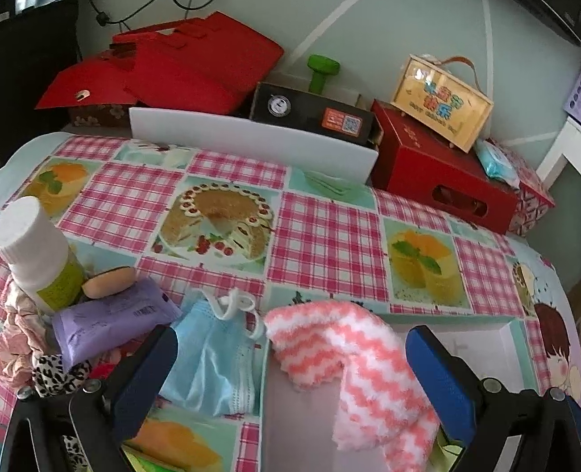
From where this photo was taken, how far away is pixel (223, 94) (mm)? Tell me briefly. Around 354 millimeters.
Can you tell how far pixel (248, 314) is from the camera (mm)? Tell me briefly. Close to 224 millimeters.
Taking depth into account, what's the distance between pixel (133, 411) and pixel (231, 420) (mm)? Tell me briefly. About 128 millimeters, straight-line.
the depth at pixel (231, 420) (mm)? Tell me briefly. Somewhere near 162 millimeters.
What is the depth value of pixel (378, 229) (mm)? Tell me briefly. Roughly 322 millimeters from the viewpoint.
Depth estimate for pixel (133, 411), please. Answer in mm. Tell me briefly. The depth is 62 millimeters.
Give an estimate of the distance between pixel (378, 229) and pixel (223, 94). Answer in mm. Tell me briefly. That's roughly 286 millimeters.
